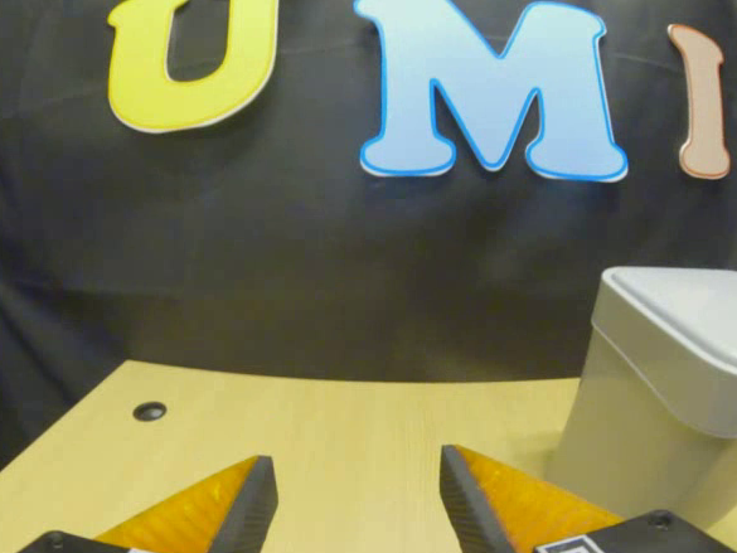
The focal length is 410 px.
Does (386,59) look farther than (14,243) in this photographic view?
No

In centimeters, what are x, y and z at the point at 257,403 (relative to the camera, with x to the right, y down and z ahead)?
(-19.9, 26.4, 67.8)

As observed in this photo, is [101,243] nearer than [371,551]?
No

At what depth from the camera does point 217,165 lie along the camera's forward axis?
585mm

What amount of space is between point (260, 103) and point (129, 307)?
0.506m

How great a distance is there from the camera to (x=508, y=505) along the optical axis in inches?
3.77

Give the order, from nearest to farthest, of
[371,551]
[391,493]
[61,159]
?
[371,551] → [391,493] → [61,159]

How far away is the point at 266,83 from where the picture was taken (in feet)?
1.759

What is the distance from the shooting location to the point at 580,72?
0.491m

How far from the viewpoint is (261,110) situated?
0.552 meters

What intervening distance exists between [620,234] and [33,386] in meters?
1.405

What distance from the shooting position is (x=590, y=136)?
0.523m

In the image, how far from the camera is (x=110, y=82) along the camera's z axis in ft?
1.741

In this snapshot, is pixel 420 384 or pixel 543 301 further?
pixel 420 384

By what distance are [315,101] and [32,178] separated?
0.639 m

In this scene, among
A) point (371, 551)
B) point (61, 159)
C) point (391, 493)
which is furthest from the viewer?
point (61, 159)

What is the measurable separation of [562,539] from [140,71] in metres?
0.790

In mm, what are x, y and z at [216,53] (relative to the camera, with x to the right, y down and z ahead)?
(-240, -409, 520)

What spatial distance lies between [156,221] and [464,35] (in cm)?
61.2

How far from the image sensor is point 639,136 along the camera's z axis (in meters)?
0.521

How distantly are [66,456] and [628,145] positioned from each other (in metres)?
1.092

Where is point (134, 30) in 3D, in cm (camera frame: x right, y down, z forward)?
(-41.1, -50.1, 49.5)

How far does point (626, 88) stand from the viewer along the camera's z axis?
50.1 centimetres
